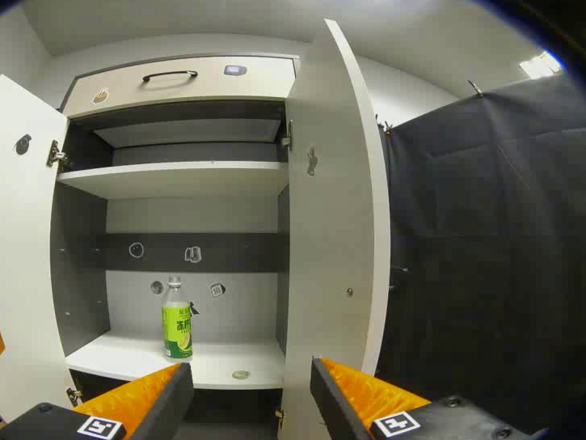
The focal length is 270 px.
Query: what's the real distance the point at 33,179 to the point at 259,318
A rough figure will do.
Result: 0.69m
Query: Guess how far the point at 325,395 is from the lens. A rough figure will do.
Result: 0.10m
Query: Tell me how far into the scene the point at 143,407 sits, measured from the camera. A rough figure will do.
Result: 0.07m
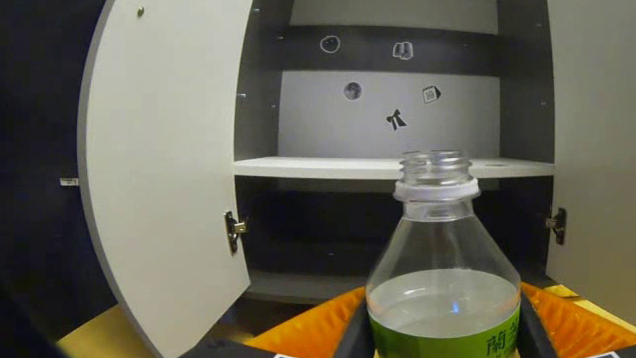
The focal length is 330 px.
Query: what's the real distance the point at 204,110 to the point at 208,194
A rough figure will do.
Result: 0.11m
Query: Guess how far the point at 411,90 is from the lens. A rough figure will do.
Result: 0.65m
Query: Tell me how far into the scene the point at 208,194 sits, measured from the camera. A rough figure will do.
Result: 0.38m
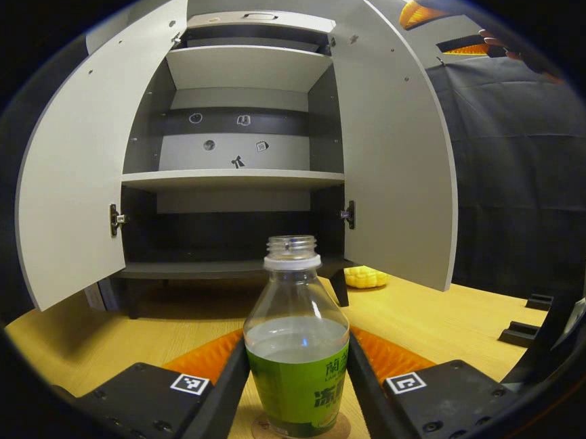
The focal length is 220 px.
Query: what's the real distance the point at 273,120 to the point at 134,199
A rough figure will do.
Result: 0.53m
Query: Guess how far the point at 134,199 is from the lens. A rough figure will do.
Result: 0.40m
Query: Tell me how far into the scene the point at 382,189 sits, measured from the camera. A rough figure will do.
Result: 0.33m
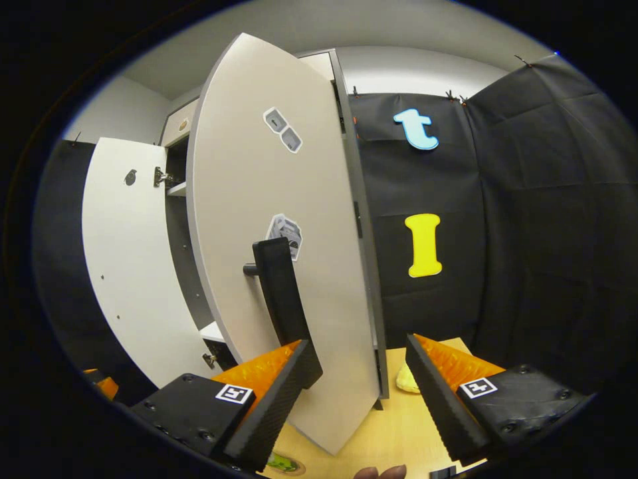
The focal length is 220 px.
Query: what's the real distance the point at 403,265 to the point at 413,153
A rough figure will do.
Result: 0.60m
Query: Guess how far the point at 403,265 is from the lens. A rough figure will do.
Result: 0.90m
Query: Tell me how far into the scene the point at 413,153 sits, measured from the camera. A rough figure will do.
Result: 0.86m
